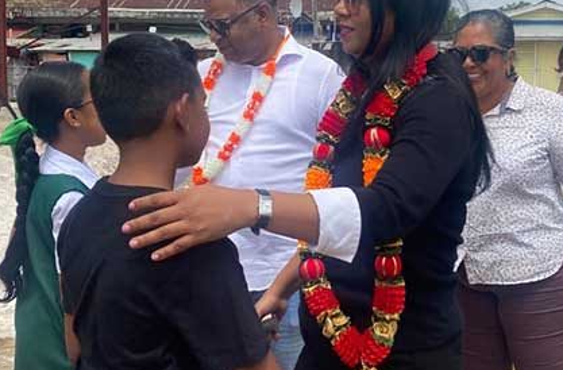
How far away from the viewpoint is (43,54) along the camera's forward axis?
1032 inches

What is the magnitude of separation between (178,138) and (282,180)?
1456mm

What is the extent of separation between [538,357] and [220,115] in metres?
1.47

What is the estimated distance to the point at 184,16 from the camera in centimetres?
2365

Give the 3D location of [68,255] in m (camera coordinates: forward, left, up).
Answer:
(1.81, 0.43, -0.14)

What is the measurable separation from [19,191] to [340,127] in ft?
3.39

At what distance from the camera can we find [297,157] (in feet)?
10.7

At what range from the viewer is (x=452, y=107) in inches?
80.2

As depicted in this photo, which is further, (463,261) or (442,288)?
(463,261)

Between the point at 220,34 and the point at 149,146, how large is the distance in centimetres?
159

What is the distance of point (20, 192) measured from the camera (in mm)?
2692

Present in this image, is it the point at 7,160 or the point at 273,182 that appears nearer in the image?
the point at 273,182

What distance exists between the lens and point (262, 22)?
10.8 ft

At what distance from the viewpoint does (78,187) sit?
259cm

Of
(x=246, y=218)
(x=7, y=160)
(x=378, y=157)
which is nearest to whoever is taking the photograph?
(x=246, y=218)

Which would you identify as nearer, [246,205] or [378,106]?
[246,205]

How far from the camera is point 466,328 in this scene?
3456 mm

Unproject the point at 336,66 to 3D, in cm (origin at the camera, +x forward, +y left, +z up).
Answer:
(333, -21, 44)

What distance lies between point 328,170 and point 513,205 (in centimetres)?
120

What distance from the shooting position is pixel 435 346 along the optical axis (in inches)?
86.2

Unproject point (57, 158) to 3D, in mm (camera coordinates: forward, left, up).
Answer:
(2656, 659, 77)

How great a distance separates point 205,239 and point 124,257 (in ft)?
0.56

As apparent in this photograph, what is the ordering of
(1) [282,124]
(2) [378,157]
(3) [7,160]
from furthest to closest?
(3) [7,160], (1) [282,124], (2) [378,157]
